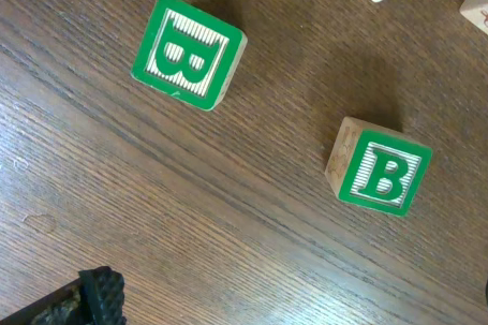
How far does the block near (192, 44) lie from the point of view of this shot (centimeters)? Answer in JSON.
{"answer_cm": 11.7}

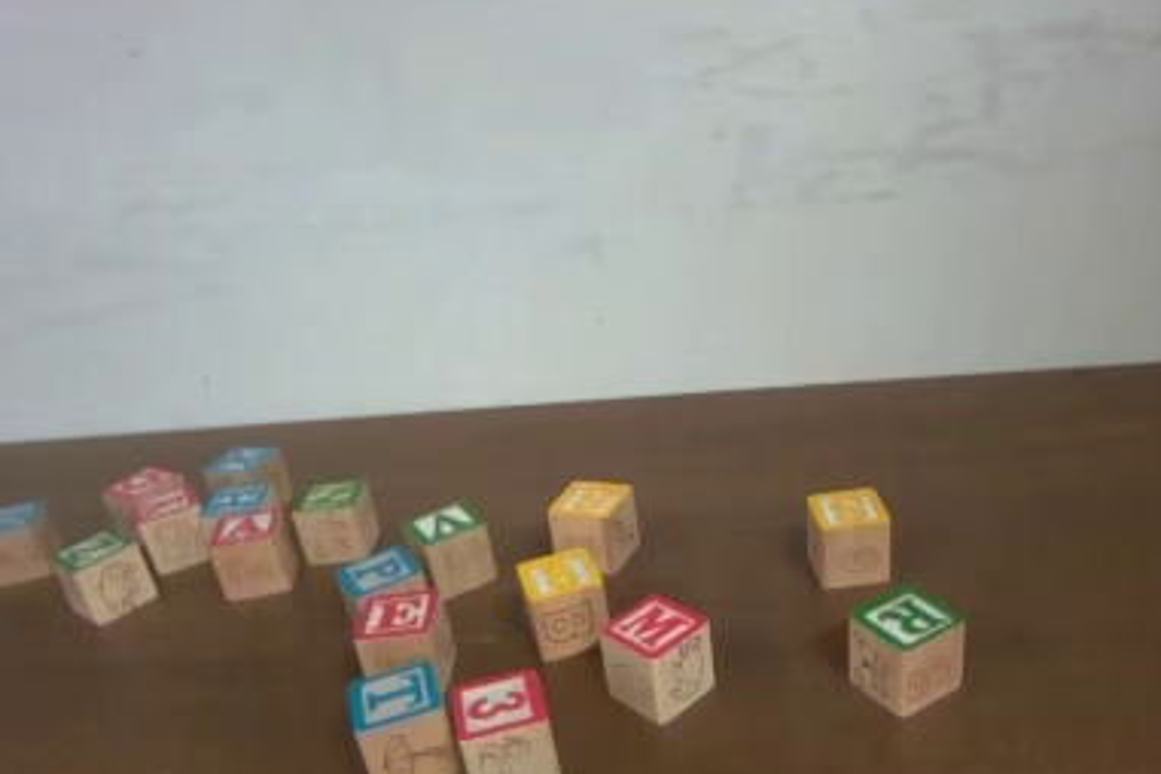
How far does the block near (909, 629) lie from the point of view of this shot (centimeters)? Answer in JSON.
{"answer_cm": 35.1}

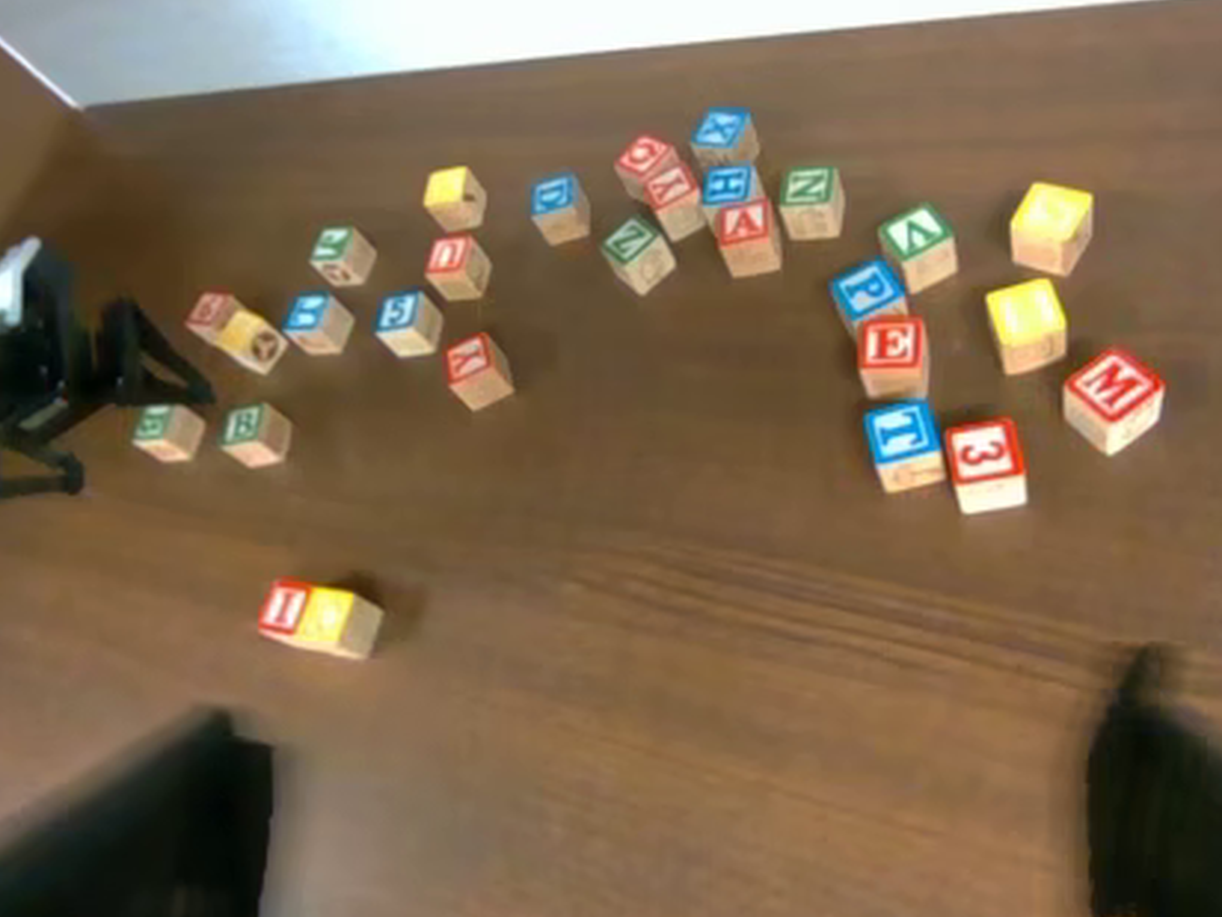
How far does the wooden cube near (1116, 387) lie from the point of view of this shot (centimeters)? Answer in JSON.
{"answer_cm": 42.9}

